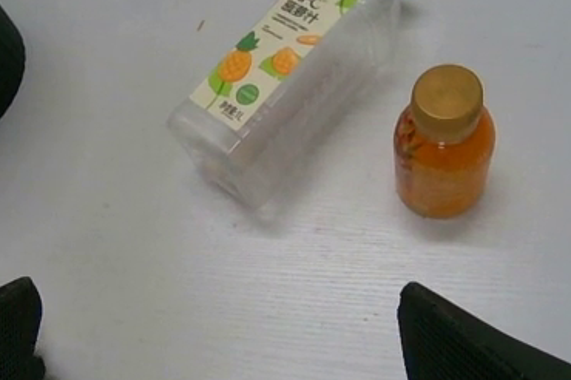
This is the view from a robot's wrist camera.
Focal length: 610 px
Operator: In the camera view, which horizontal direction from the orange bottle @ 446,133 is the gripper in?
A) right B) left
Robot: B
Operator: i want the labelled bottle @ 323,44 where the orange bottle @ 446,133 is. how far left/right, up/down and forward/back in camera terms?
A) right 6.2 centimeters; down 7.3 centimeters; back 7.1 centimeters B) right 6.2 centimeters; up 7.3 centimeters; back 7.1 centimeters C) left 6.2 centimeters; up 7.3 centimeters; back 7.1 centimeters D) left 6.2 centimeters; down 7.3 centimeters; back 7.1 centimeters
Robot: A
